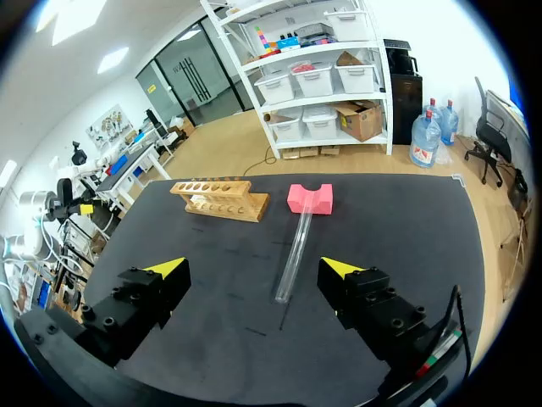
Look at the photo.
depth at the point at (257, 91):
2.98 meters.
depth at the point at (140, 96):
3.61 meters.
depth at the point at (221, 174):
2.06 meters.
